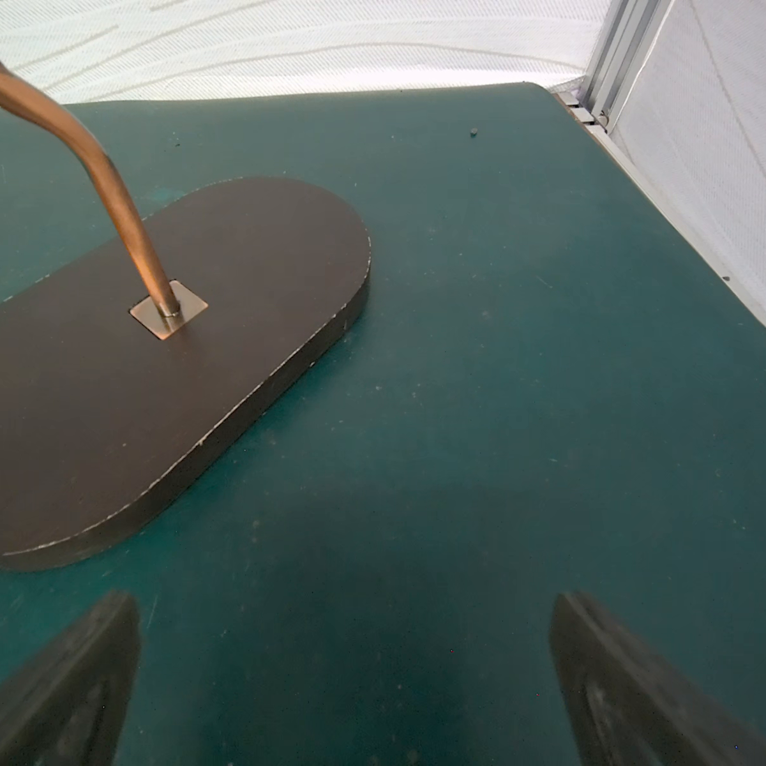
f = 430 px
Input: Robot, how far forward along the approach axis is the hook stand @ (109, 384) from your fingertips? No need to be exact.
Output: 9 centimetres
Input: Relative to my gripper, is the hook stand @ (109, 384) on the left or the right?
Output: left
